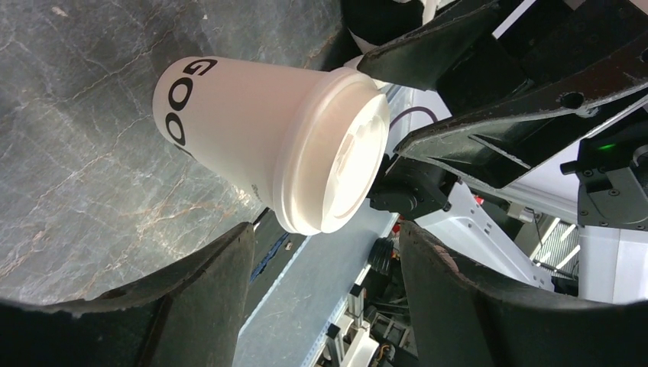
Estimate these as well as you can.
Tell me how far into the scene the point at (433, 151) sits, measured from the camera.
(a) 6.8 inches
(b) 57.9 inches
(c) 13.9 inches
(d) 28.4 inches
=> a
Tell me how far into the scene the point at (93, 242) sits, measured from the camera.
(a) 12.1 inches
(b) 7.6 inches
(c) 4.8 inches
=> b
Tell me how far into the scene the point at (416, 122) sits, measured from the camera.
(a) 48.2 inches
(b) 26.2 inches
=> b
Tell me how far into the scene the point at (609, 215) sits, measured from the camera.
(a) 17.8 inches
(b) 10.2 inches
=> b
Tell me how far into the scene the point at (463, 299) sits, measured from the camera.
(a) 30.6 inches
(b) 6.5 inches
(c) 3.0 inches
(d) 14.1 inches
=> c
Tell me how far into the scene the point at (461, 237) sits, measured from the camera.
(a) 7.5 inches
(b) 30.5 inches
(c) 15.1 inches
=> c
